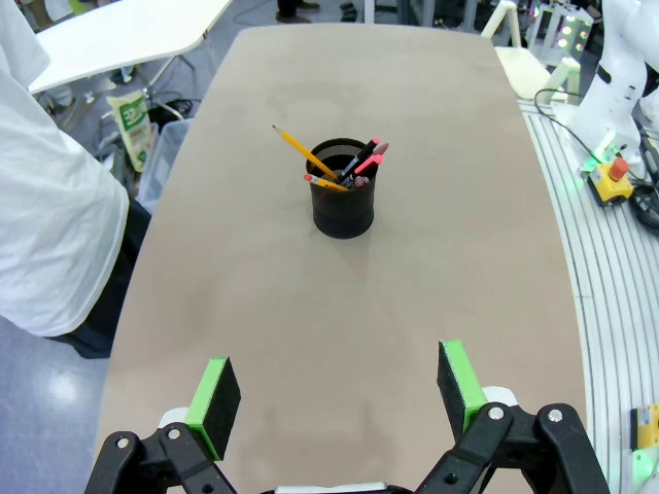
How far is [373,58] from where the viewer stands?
686 mm

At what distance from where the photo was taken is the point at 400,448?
0.359m

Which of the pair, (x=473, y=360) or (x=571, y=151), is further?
(x=571, y=151)

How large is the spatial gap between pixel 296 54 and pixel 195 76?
198.3cm

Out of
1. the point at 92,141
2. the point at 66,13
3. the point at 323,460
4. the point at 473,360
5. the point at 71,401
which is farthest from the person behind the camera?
the point at 66,13

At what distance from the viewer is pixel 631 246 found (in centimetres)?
60.5

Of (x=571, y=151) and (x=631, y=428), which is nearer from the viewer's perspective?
(x=631, y=428)

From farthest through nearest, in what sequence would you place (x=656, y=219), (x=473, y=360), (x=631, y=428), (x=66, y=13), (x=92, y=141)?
(x=66, y=13), (x=92, y=141), (x=656, y=219), (x=631, y=428), (x=473, y=360)

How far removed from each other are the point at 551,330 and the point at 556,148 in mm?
521

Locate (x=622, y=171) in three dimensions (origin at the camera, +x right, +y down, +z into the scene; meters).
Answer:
(0.579, -0.170, 0.575)

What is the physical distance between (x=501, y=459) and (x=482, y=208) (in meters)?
0.458

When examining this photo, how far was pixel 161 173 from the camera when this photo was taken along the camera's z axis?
1.669m

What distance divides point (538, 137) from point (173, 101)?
2080 millimetres

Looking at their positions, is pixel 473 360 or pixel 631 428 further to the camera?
pixel 631 428

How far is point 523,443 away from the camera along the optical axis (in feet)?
0.279

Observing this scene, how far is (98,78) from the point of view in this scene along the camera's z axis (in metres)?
2.476

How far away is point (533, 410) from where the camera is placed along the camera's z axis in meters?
0.365

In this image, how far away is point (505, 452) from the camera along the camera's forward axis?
0.089 metres

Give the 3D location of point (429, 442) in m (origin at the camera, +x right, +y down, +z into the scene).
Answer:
(0.105, 0.200, 0.361)

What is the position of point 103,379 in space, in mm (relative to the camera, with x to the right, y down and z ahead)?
(-976, 524, 1325)

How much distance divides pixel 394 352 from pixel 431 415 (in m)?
0.084

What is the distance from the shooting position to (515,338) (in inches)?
16.13

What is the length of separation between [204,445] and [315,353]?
0.313m
